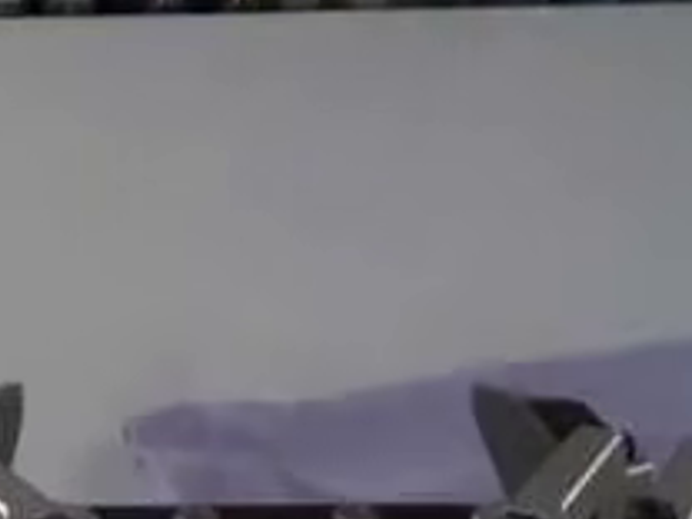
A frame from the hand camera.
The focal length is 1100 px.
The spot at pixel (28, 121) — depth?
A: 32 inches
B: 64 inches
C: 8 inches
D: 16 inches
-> D
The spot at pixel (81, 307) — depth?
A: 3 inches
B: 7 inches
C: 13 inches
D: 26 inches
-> C
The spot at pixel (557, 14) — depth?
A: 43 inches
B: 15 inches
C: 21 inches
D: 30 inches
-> C
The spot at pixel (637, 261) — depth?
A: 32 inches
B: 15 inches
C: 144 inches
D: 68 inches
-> B
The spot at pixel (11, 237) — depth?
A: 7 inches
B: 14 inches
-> B
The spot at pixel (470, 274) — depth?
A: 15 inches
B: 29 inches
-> A
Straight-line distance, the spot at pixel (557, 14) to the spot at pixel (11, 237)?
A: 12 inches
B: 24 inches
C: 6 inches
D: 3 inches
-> A
